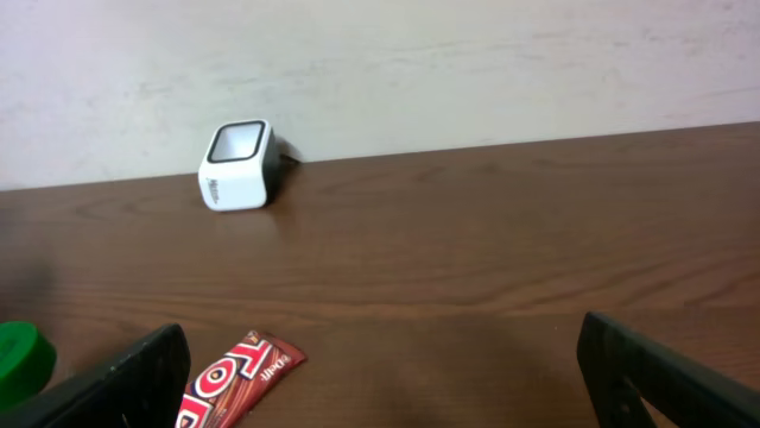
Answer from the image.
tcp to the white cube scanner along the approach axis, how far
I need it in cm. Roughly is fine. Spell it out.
Thirty-eight centimetres.
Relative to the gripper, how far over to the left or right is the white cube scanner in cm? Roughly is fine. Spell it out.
Seventeen centimetres to the left.
